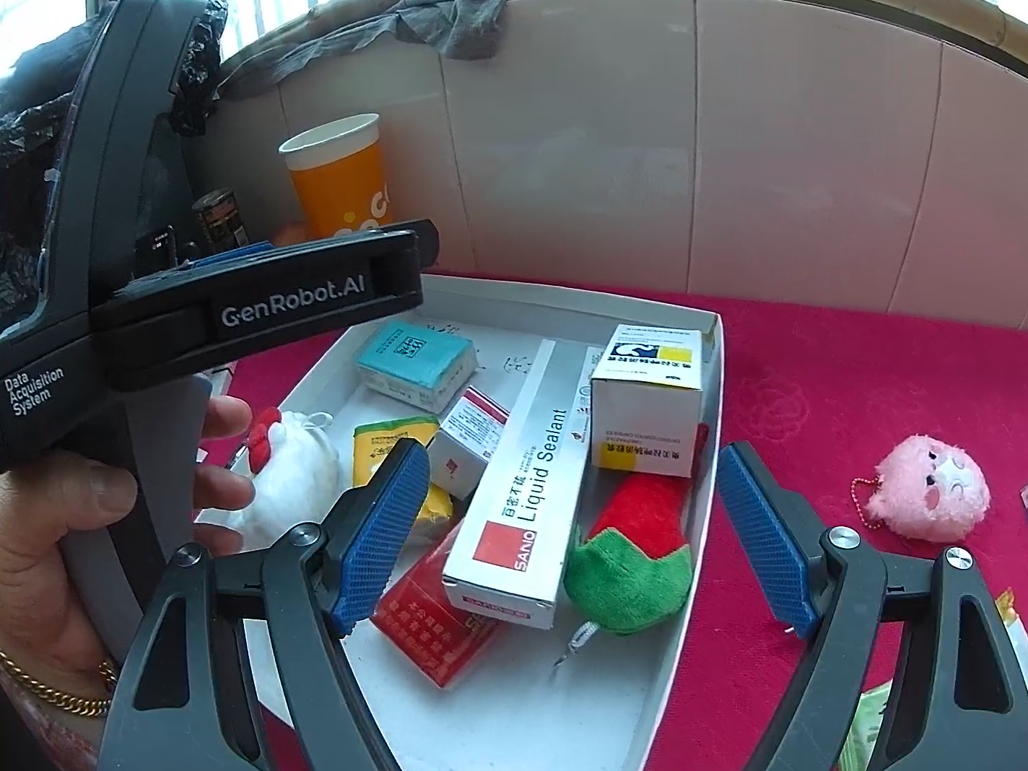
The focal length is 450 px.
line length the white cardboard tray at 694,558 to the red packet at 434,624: 11.5 cm
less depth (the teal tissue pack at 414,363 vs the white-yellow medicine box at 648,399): the white-yellow medicine box
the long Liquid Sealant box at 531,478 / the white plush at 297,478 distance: 10.3 cm
